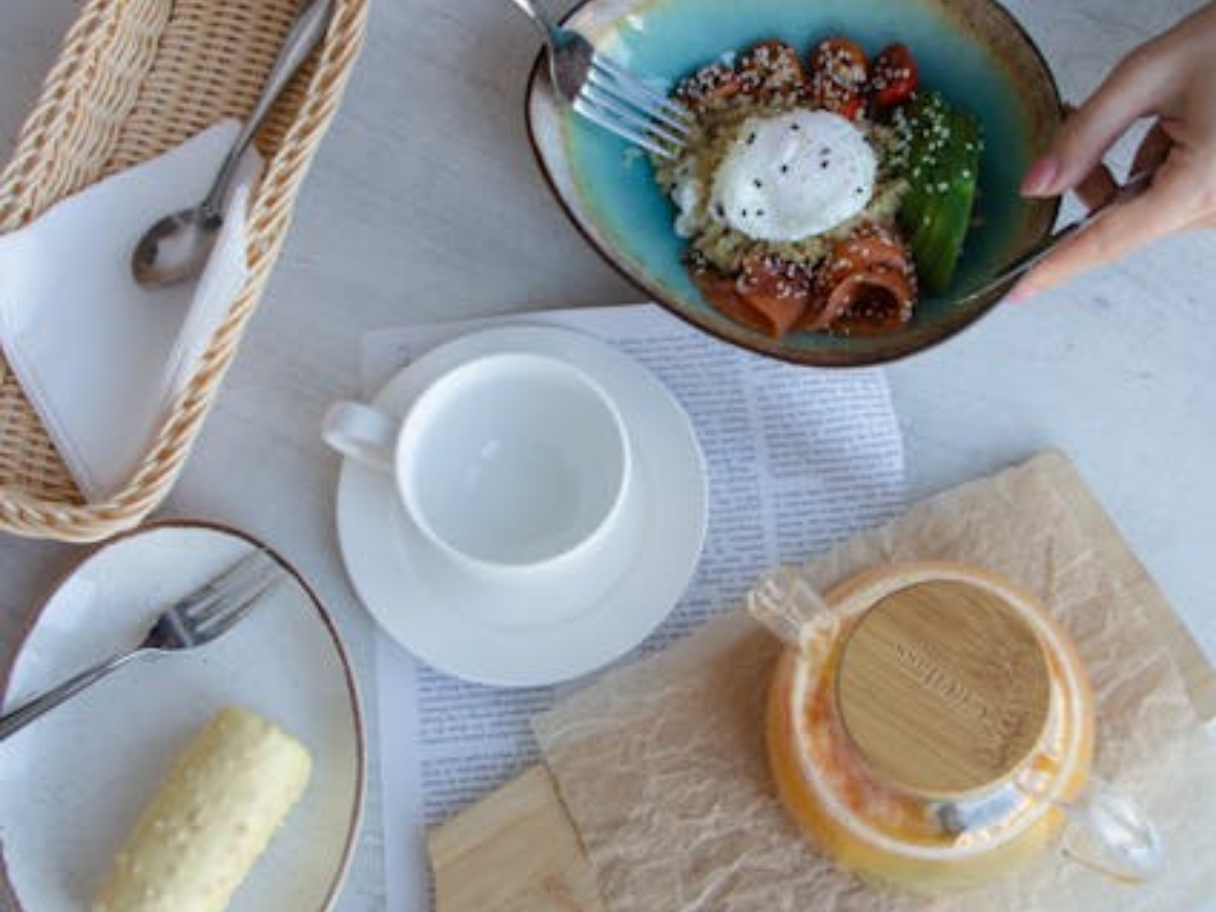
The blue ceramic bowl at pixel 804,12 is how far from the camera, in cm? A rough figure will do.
96 centimetres
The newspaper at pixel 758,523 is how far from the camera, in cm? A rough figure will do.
90 centimetres
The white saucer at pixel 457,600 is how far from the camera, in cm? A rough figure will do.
87 centimetres
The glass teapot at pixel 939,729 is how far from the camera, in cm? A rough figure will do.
79 centimetres
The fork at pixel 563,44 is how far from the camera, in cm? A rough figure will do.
92 centimetres
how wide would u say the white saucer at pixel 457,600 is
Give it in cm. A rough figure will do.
14 centimetres
